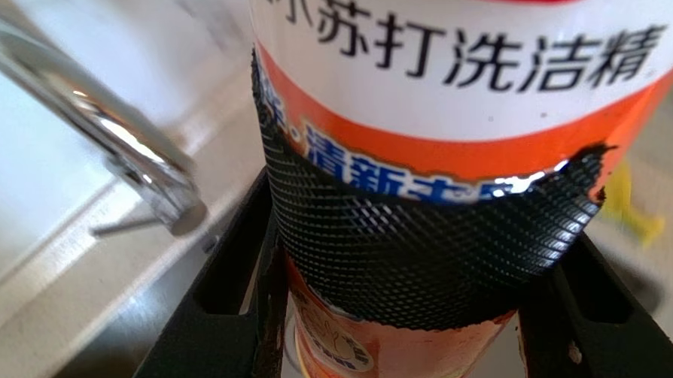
Query: Do you think the detergent bottle at (x=455, y=67) or the spot at pixel (x=168, y=189) is closer to the camera?
Result: The detergent bottle at (x=455, y=67) is nearer the lens.
Query: How far into the scene is the spot at pixel (x=177, y=94), counting from the camera? Round it.
Result: Looks like 22in.
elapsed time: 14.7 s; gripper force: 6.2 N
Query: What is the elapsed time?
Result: 14.7 s
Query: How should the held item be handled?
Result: Grip it firmly around the middle without squeezing too hard, so it doesn't slip or spill.
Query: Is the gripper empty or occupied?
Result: Occupied
Query: How much distance separates the camera from the spot at pixel (x=269, y=86)? Round it.
Result: Its depth is about 3in.
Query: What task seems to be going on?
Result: The gripper is holding a bottle of cleaning product near a sink.
Query: State how much farther from the camera the sink at (x=101, y=361) is than the spot at (x=627, y=206). Round it.
Result: 4in.
